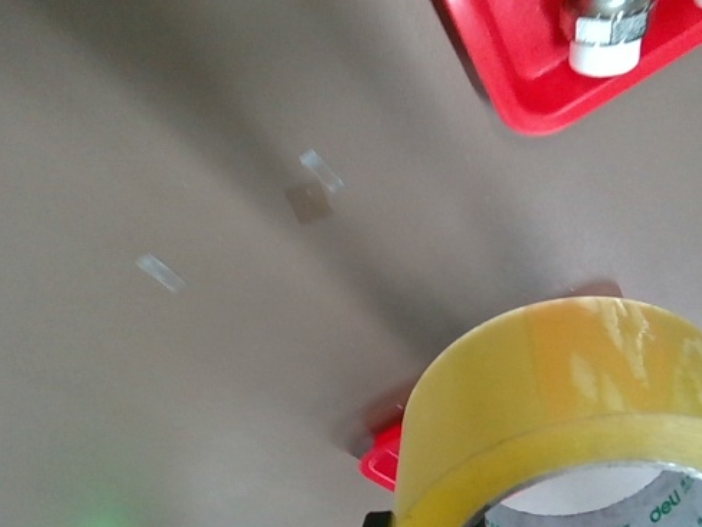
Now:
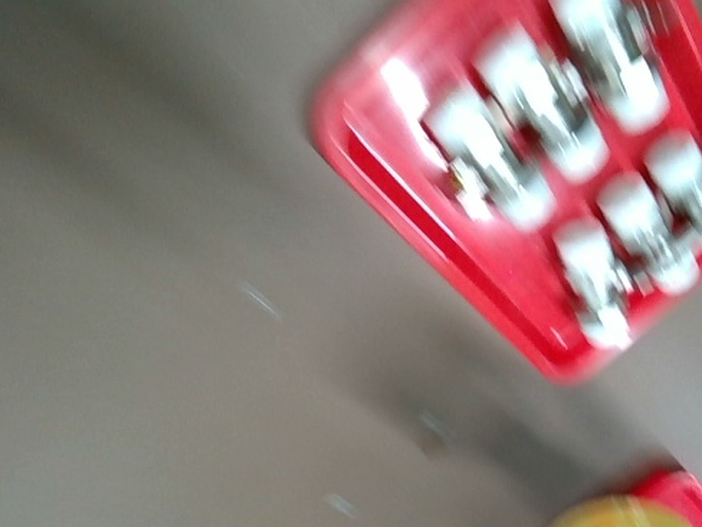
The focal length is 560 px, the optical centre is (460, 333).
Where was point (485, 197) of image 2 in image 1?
out of view
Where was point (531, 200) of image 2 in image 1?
out of view
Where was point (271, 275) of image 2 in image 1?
out of view
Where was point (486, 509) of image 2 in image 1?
[379, 318]
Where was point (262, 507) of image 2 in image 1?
[19, 251]
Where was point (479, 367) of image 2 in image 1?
[401, 85]
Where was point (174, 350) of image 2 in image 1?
out of view
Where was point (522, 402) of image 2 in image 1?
[455, 166]
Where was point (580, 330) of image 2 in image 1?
[564, 61]
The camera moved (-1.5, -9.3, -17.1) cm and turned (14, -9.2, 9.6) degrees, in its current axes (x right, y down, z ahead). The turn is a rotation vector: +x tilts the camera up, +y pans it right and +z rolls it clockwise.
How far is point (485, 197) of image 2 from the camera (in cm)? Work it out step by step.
Match in image 1: out of view, so can't triangulate
Depth ≈ 43.4 cm
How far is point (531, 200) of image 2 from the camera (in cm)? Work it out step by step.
Match in image 1: out of view, so can't triangulate
Depth ≈ 43.2 cm
